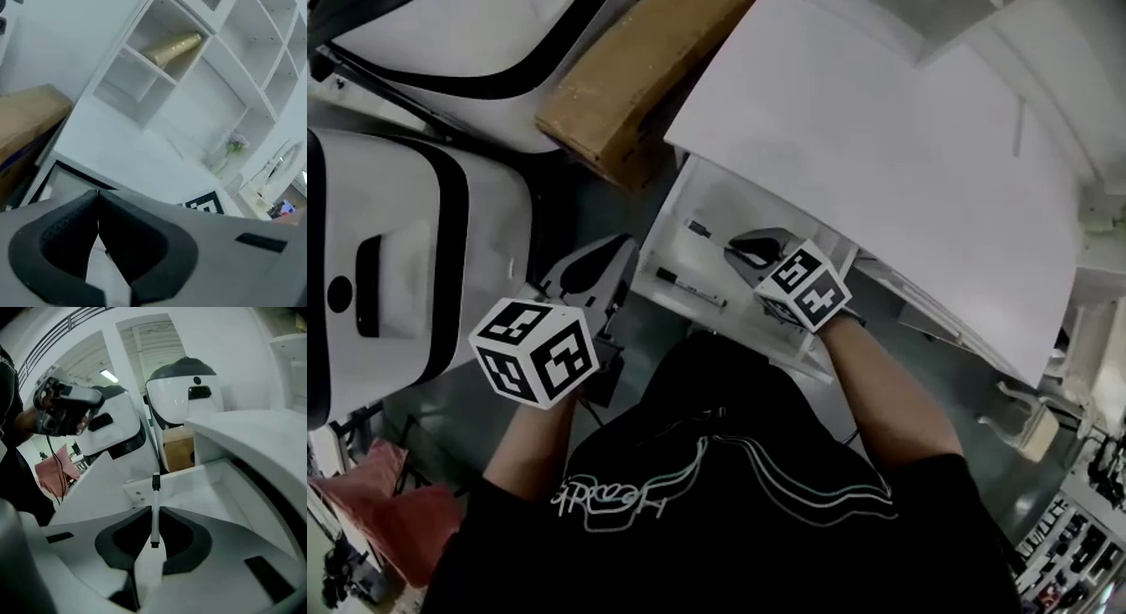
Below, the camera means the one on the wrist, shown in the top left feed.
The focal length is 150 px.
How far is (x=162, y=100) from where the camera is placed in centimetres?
67.0

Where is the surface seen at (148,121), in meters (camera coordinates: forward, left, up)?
(0.685, 0.017, 0.136)

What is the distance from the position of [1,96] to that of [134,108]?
663 mm

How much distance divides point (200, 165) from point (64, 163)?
990 mm

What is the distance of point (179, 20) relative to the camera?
1.801 ft

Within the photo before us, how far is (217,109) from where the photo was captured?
107.8 cm

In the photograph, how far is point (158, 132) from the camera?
1.014 metres

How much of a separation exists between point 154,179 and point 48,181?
10.82 inches

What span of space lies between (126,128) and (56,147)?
0.406 metres

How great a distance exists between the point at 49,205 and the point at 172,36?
824mm

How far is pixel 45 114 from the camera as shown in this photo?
0.420 m

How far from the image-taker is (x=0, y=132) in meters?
0.230

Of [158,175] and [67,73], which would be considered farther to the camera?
[67,73]

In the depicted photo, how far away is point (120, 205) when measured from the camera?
0.093m

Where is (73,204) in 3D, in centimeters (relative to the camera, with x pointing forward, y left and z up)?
(8.4, 4.5, -3.2)

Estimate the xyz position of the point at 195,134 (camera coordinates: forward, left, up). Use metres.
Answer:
(1.124, -0.291, 0.126)

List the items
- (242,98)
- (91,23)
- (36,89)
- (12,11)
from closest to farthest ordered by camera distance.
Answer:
(12,11), (36,89), (91,23), (242,98)

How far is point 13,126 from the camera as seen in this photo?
0.899 feet

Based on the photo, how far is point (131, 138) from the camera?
22.34 inches

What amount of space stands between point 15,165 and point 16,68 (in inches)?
24.48

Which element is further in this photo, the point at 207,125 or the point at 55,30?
the point at 207,125

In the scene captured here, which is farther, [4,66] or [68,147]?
[4,66]

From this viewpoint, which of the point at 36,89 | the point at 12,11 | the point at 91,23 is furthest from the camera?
the point at 91,23
